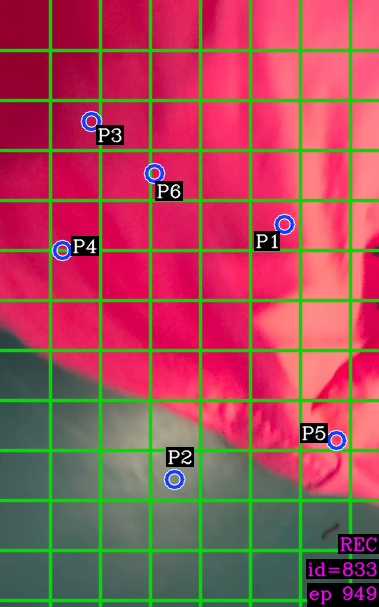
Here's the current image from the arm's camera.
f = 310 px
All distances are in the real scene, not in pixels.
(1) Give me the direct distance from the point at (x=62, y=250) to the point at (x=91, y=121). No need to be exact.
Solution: I get 4 centimetres.
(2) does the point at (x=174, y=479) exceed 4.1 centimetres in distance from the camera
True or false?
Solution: true
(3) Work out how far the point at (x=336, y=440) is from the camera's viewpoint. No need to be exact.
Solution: Depth: 12 centimetres.
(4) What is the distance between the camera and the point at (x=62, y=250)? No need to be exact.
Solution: 8 centimetres from the camera.
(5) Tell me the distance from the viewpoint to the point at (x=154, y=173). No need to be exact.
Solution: I'd say 9 centimetres.
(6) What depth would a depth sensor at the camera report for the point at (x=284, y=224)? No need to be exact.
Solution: The camera is 10 centimetres from the point at (x=284, y=224).
